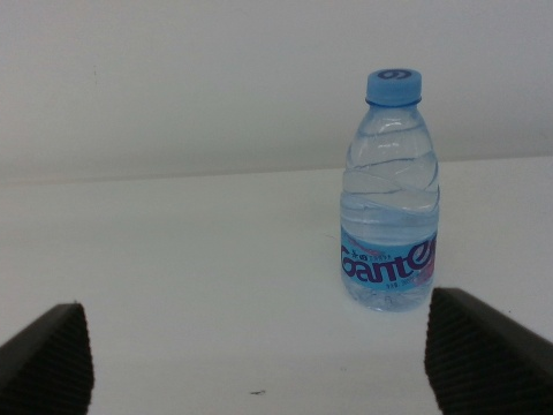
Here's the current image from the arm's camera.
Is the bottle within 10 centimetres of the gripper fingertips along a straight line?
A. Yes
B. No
B
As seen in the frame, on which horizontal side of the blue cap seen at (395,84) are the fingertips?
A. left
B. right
A
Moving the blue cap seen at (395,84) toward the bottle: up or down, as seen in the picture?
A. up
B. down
B
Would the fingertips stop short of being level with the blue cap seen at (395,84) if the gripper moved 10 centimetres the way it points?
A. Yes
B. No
A
